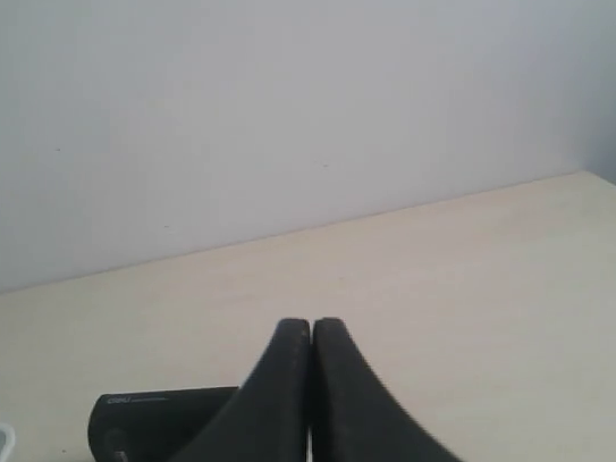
(1) Tell me which of the point at (300,332) and the point at (32,115) is more distant from the lens.
A: the point at (32,115)
B: the point at (300,332)
Solution: A: the point at (32,115)
(2) What depth would a depth sensor at the camera report for the point at (243,181)?
A: 125 cm
B: 69 cm
Solution: B: 69 cm
(3) What distance separates the point at (145,271) from the camera?
A: 32 cm
B: 69 cm
C: 321 cm
D: 149 cm
Solution: B: 69 cm
(4) which one closer to camera, the point at (107,142) or the point at (531,406)?
A: the point at (107,142)
B: the point at (531,406)
Solution: B: the point at (531,406)
(5) What's the depth of the point at (252,284) in this frame?
A: 62 cm
B: 121 cm
C: 32 cm
D: 236 cm
Solution: A: 62 cm
